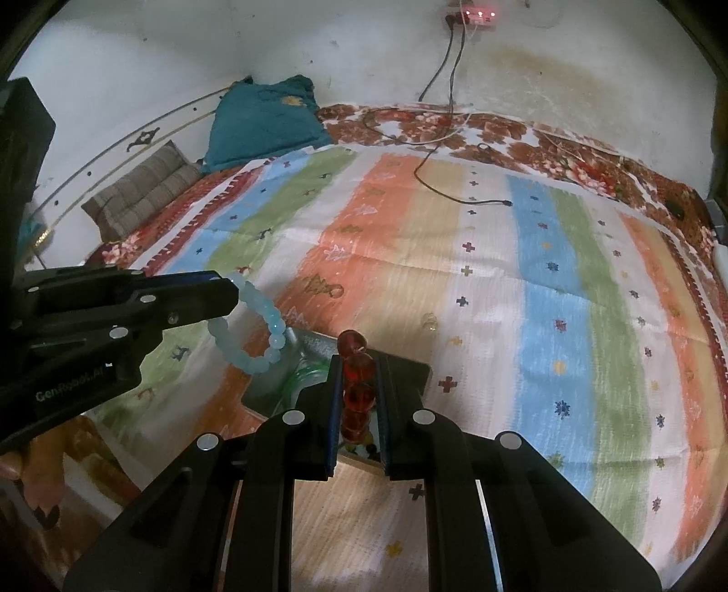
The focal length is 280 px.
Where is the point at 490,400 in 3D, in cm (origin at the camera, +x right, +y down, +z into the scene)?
(13.0, 10.5, 25.1)

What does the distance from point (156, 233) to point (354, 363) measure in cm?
66.1

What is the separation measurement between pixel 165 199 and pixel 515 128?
110.1 centimetres

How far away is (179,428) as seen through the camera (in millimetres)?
234

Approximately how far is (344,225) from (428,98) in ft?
2.442

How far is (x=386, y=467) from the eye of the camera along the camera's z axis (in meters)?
0.068

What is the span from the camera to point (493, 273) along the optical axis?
1.177ft

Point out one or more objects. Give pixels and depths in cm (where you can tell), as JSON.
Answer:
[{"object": "pale blue bead bracelet", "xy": [255, 328]}, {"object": "metal tray", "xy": [319, 346], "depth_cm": 26.4}]

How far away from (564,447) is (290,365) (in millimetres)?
303

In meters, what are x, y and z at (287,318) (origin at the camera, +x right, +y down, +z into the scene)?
(-0.091, 0.024, 0.331)

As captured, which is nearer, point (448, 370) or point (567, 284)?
point (448, 370)

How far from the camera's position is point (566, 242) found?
40.2 cm

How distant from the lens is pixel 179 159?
27.64 inches

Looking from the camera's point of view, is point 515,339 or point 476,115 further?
point 476,115

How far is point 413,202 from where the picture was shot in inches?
19.63

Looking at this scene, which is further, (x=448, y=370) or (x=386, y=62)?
(x=386, y=62)

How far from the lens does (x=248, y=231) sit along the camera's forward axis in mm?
477

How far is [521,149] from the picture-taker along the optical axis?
0.652 metres
